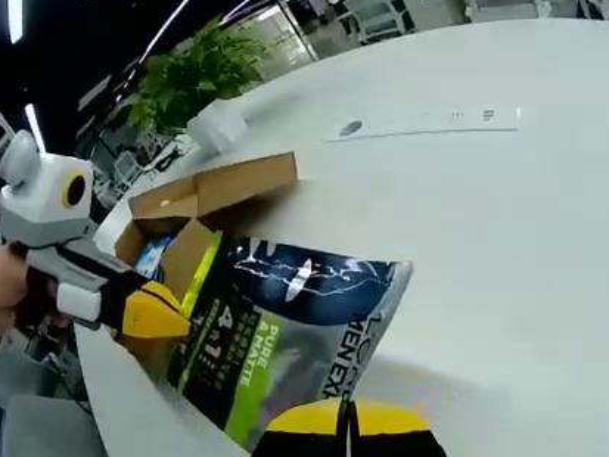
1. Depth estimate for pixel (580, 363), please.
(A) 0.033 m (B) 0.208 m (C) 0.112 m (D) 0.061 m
C
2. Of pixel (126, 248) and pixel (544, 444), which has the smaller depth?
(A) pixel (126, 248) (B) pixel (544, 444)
B
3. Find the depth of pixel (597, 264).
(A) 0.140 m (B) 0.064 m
A
